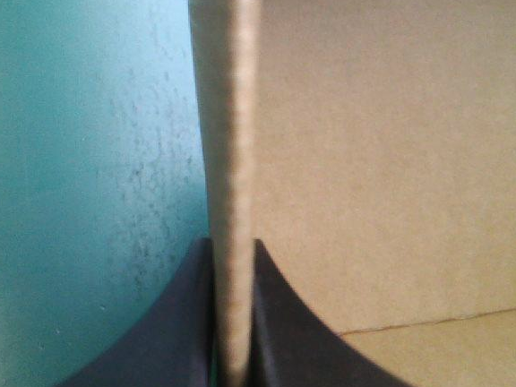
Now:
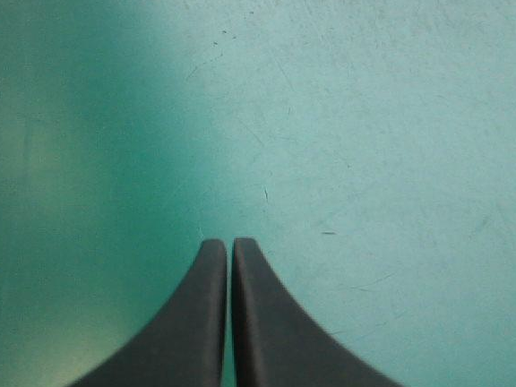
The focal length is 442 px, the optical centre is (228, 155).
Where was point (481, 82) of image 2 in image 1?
out of view
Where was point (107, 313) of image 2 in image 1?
out of view
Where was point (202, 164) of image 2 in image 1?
out of view
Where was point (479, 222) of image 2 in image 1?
out of view
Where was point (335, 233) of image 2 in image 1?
out of view
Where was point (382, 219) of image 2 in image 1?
out of view
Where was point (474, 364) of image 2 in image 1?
out of view
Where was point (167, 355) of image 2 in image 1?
on the gripper
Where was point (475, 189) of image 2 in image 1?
out of view
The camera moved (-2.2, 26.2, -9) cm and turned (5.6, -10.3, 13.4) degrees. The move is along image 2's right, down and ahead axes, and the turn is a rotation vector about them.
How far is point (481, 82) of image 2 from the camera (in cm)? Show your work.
Same point in image 1: out of view, so can't triangulate
Estimated depth ≈ 33.0 cm
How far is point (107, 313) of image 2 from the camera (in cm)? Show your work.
Same point in image 1: out of view, so can't triangulate
Estimated depth ≈ 30.2 cm
